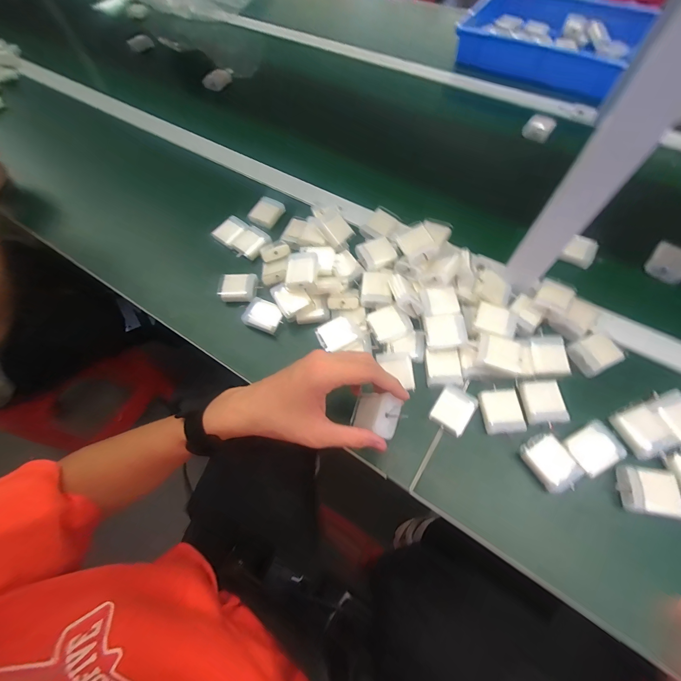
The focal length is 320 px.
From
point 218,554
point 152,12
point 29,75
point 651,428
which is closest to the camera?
point 651,428

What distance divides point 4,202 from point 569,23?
122.0cm

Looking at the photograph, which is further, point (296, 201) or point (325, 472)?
point (325, 472)

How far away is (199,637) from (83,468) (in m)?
0.20

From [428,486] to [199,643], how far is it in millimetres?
275

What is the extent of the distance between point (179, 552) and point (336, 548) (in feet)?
2.31

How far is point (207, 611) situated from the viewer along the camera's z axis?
0.35 m

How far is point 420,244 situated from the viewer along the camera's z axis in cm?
42.8

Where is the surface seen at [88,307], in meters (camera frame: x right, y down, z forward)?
(-0.612, -0.081, 0.776)

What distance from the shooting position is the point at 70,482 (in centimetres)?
32.3

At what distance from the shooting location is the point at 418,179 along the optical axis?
99.9 centimetres

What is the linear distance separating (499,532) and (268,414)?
27.7 cm

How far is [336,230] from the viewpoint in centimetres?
45.7

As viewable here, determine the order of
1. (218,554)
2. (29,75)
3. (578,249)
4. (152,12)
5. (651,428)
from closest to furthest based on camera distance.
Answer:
(651,428) → (578,249) → (218,554) → (29,75) → (152,12)

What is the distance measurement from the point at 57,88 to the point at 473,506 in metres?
1.38

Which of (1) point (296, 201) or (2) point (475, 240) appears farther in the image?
(2) point (475, 240)

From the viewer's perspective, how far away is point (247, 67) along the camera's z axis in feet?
3.50

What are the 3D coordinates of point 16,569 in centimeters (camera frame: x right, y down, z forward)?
(-24.8, 17.5, 24.3)

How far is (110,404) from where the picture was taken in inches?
49.31

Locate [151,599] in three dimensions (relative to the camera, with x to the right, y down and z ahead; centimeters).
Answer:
(-17.9, 24.6, 30.3)

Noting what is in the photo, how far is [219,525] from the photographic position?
525 mm

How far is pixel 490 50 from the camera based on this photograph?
0.68 meters

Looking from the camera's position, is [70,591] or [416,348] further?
[416,348]
